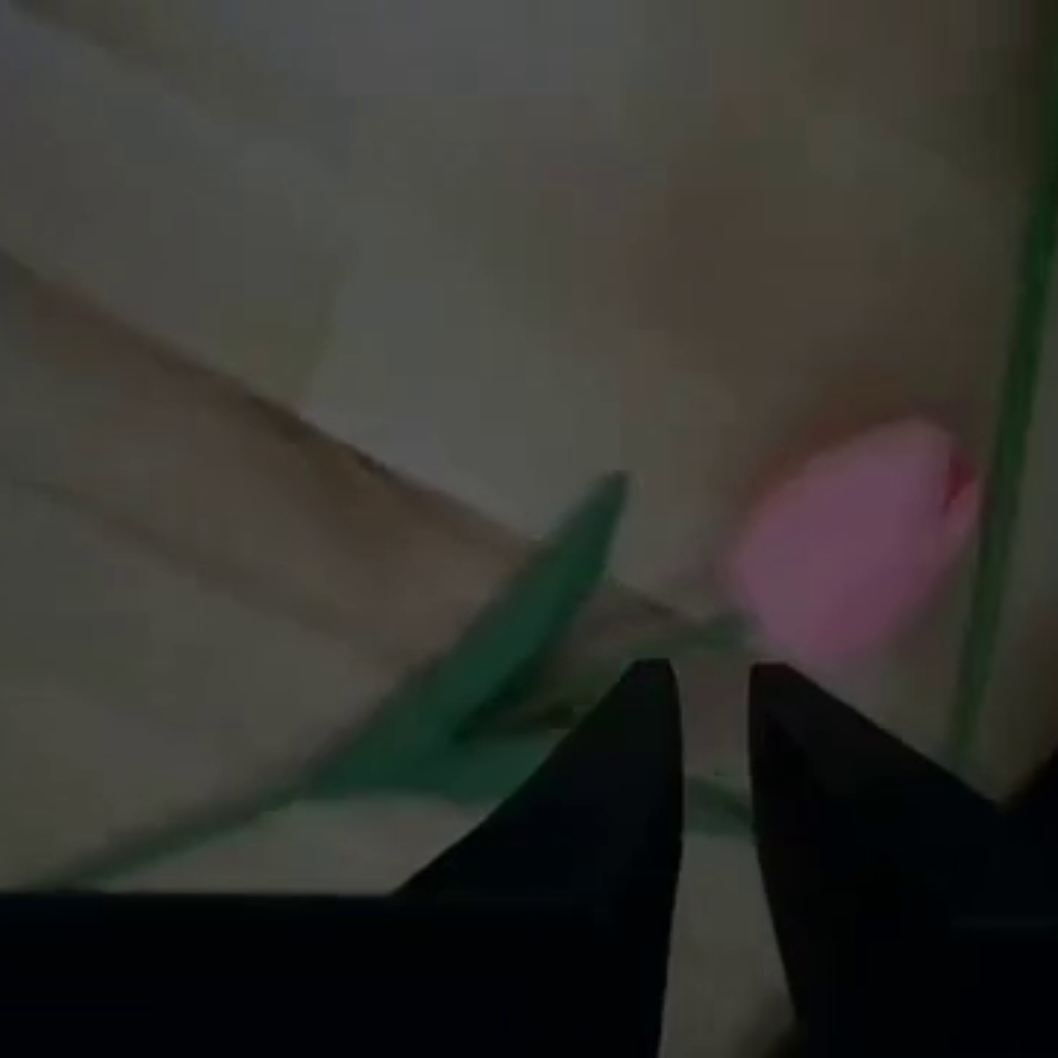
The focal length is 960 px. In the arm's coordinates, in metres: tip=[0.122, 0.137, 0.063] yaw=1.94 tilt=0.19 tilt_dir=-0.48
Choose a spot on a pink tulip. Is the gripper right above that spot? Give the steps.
Pink tulip: pixel (859, 551)
Going straight down, the gripper lands at: (745, 448)
Gap right in the image ≈ 0.021 m
Gap up in the image ≈ -0.015 m
Image right, in the arm's axes = (cos(yaw), sin(yaw)) = (cos(1.94), sin(1.94)) = (-0.361, 0.933)
Image up, in the arm's axes = (-sin(yaw), cos(yaw)) = (-0.933, -0.361)
Move = gap right × image right + gap up × image up = 0.021 × (-0.361, 0.933) + (-0.015) × (-0.933, -0.361) = (0.006, 0.025) m
New position = tip + move = (0.122, 0.137) + (0.006, 0.025) = (0.128, 0.162) m
Distance to move = √(0.006² + 0.025²) = 0.026 m
Lined up (within 0.02 m)? 0.026 ≥ 0.02, so no
